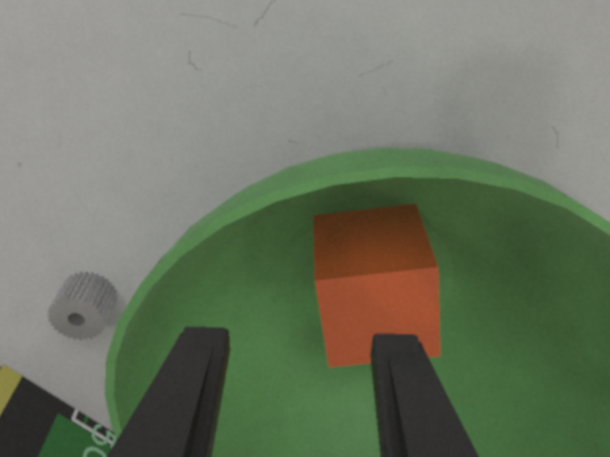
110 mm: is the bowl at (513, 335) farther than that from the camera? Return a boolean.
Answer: true
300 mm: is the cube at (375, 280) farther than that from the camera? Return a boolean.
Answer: false
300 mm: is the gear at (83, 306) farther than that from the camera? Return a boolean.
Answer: false
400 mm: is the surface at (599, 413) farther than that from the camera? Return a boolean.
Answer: false
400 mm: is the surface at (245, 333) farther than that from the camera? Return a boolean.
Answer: false
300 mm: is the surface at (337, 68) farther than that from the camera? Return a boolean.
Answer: false
